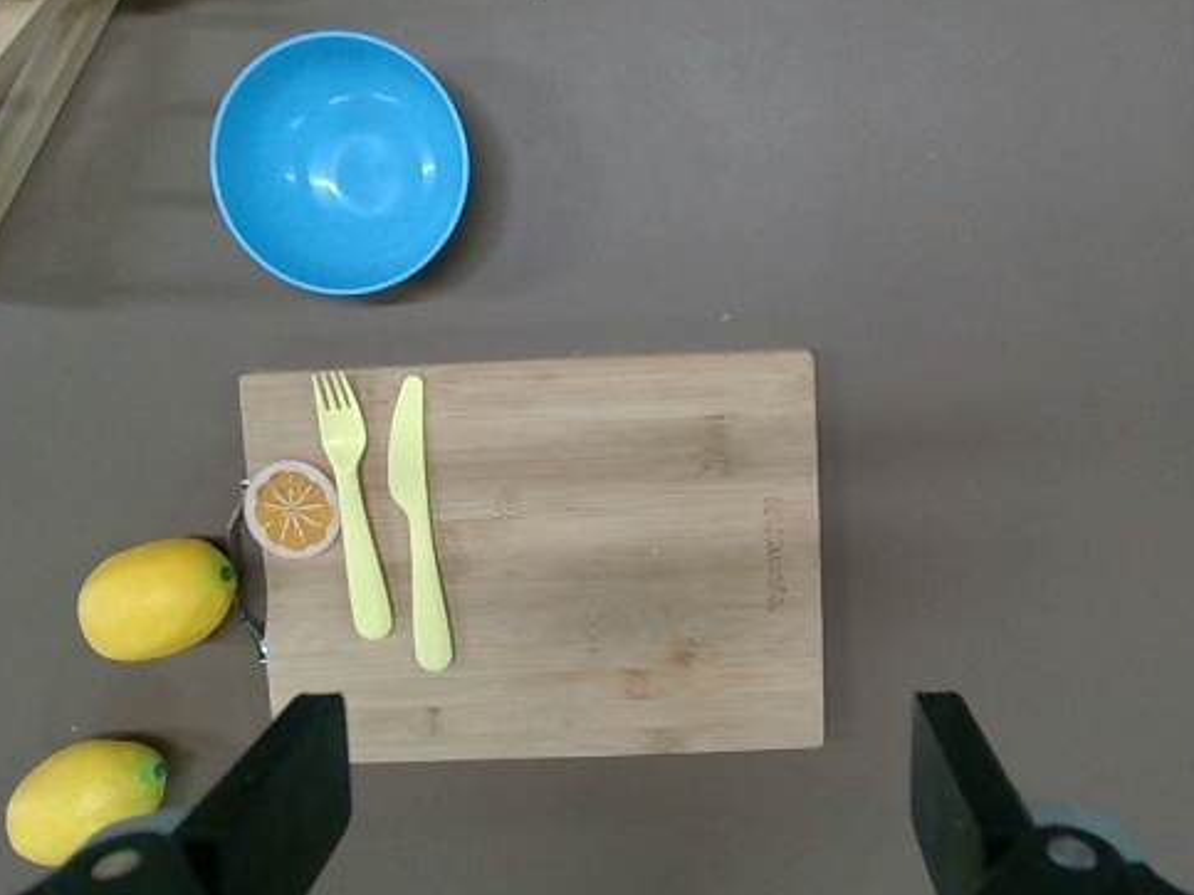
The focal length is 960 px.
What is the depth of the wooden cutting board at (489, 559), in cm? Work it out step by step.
Actual size: about 32.0 cm
Edge pixels: (267, 566), (815, 549)
Size in the image = sqrt((815 - 267)^2 + (566 - 549)^2) = 548 px
Distance = focal length * actual size / size in the image = 960 * 32.0 / 548 = 56.1 cm
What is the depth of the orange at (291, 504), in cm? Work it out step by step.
Actual size: about 5.7 cm
Edge pixels: (291, 461), (291, 557)
Size in the image = 557 - 461 = 96 px
Distance = focal length * actual size / size in the image = 960 * 5.7 / 96 = 57.0 cm
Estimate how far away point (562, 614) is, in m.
0.559
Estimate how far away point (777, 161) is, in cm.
54.6
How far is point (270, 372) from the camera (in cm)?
54.8
